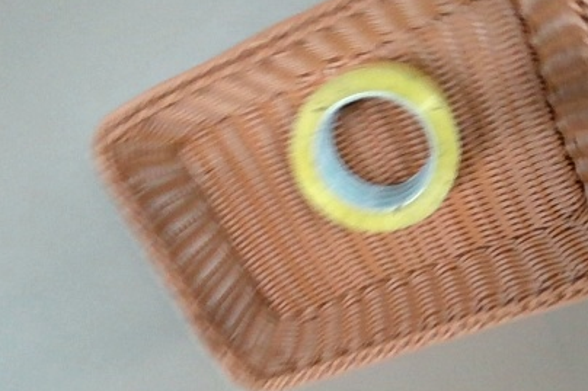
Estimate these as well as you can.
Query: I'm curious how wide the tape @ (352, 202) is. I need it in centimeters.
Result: 11cm.
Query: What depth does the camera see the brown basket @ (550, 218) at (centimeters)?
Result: 43cm.
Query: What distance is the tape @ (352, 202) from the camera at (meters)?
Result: 0.40m.
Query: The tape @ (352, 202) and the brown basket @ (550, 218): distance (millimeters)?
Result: 153mm.
